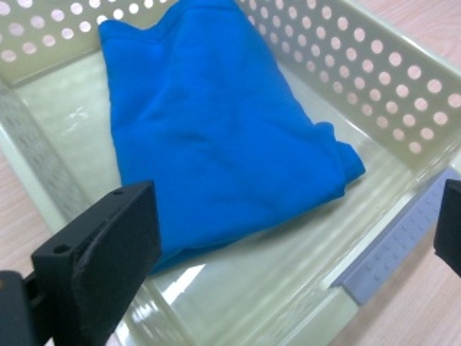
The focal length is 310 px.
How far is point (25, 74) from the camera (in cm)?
24.7
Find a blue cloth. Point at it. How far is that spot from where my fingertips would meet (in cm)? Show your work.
Where the fingertips would meet: at (293, 191), depth: about 11.2 cm
Blue cloth: at (216, 136), depth: about 20.7 cm
Ahead = object depth - fingertip depth = 20.7 - 11.2 = 9.5 cm
Right of the fingertips: about -4.2 cm
Down from the fingertips: about -3.1 cm
Distance = sqrt(ahead^2 + right^2 + down^2) = sqrt(9.5^2 + (-4.2)^2 + (-3.1)^2) = 10.8 cm
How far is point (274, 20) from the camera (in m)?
0.262
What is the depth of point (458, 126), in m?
0.192
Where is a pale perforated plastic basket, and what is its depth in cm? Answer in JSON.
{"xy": [418, 117], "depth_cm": 21.0}
